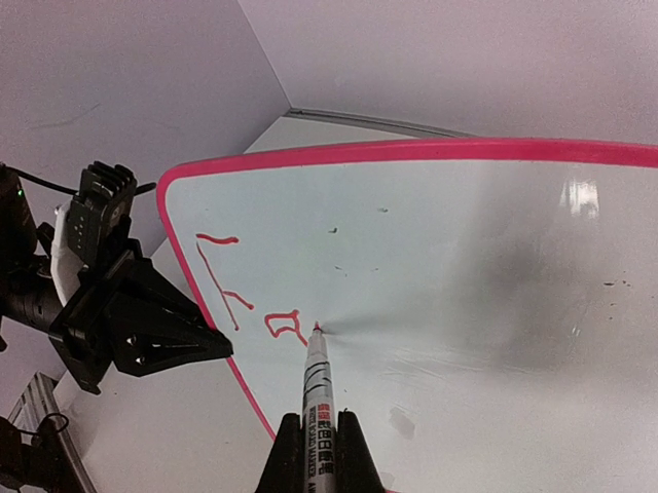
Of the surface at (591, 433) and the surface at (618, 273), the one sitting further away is the surface at (591, 433).
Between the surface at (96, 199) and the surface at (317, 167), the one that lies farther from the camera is the surface at (96, 199).
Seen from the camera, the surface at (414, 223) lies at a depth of 11.4 centimeters.
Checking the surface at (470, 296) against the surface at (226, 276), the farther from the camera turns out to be the surface at (226, 276).
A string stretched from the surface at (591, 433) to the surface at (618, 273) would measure 10.0 centimeters.
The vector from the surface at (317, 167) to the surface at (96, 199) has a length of 11.2 centimeters.
